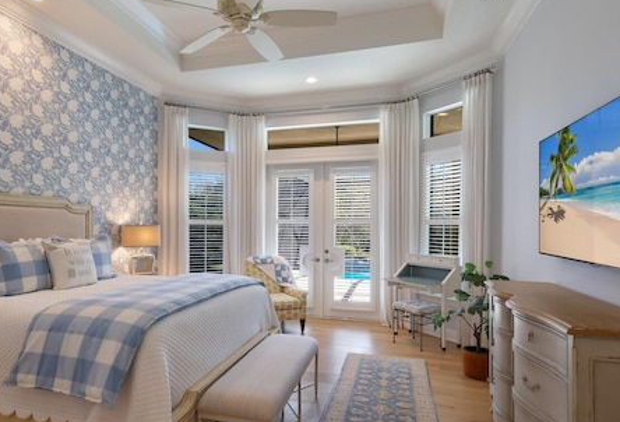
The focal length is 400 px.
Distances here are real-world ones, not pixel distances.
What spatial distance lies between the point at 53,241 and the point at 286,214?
10.7ft

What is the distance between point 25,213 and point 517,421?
146 inches

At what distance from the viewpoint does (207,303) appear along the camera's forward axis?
94.8 inches

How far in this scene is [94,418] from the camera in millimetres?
1750

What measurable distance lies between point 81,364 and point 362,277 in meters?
4.25

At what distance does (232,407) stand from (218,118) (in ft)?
14.7

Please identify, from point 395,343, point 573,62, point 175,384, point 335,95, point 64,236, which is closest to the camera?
point 175,384

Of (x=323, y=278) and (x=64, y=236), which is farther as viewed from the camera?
(x=323, y=278)

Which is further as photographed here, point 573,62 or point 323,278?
point 323,278

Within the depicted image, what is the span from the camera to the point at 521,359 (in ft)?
7.17

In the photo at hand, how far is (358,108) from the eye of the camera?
5.59 meters

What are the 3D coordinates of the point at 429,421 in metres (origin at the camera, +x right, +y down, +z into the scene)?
(0.80, 1.43, 2.82)

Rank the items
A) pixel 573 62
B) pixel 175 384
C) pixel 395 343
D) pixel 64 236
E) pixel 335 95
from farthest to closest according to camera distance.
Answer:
pixel 335 95 > pixel 395 343 > pixel 64 236 > pixel 573 62 > pixel 175 384

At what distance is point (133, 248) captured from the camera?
463 centimetres

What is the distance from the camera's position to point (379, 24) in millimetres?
4118

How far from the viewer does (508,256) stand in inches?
155

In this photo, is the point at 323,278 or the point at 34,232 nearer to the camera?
the point at 34,232

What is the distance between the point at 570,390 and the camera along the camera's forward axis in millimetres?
1677

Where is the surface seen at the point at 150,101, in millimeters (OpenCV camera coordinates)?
(-2099, -1433, 5031)

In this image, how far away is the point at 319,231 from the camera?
572cm

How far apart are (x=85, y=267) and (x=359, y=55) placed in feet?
11.0

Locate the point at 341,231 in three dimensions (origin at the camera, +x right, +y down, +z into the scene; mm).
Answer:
(411, 284, 5672)

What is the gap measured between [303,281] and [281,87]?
2.68m
